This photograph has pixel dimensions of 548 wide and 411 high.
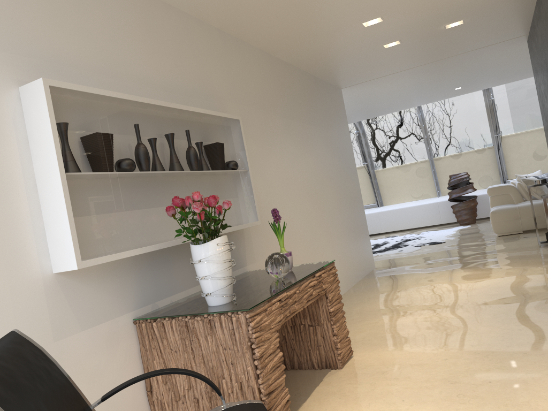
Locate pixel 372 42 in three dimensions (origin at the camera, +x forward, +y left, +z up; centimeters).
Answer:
(547, -114, 188)

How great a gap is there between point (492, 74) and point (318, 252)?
563 centimetres

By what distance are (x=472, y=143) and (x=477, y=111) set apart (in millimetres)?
793

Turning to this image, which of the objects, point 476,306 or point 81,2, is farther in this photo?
point 476,306

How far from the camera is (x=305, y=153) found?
5.64m

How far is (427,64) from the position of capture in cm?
703

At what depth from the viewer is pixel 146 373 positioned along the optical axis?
1.98 meters

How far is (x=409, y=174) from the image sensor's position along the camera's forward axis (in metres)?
12.5

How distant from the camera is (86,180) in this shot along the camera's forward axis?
2375mm

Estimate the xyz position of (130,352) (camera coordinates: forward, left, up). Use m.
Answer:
(2.66, 0.81, -0.82)

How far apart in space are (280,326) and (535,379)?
148cm

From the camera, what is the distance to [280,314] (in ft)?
8.81

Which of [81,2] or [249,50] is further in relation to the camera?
[249,50]

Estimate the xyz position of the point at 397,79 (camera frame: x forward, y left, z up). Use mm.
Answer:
(7645, -1987, 2030)

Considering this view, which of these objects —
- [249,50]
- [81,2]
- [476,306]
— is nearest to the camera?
[81,2]

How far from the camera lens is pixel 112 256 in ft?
8.02

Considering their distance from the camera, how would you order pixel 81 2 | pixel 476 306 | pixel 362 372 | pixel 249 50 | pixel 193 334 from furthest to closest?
1. pixel 249 50
2. pixel 476 306
3. pixel 362 372
4. pixel 81 2
5. pixel 193 334

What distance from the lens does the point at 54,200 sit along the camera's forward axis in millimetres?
2267

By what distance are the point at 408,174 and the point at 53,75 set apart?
11.1 meters

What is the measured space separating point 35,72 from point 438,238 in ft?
28.1

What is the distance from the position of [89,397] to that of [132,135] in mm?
1413

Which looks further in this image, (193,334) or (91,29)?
(91,29)

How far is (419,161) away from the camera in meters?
12.3
